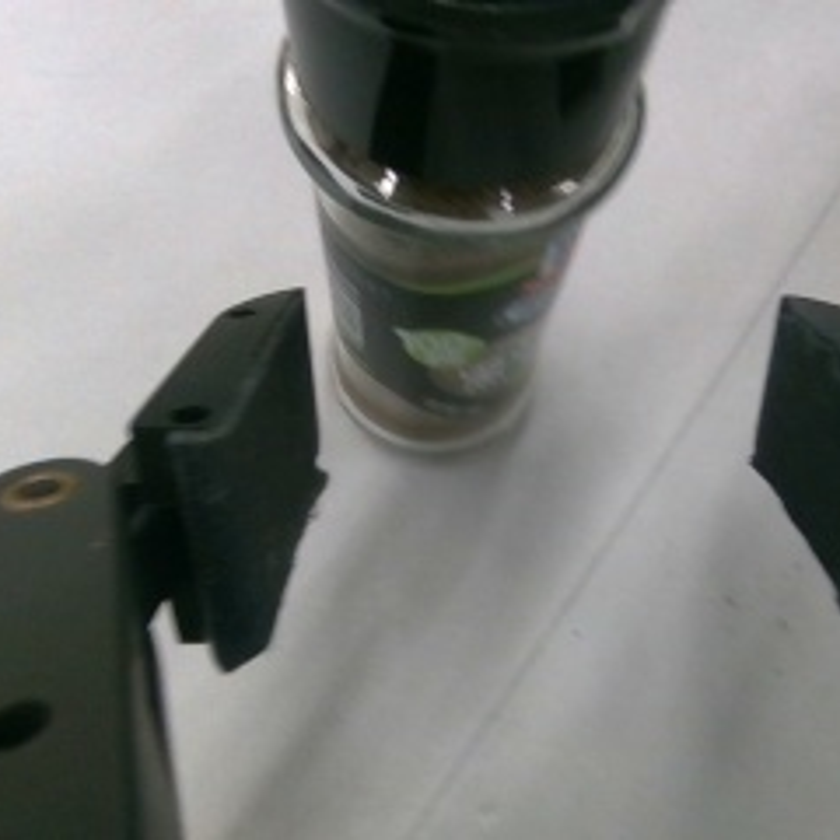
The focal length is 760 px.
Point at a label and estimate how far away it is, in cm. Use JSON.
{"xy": [439, 337], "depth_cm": 10.5}
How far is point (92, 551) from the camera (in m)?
0.064
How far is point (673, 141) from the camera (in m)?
0.188
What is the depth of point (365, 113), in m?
0.073
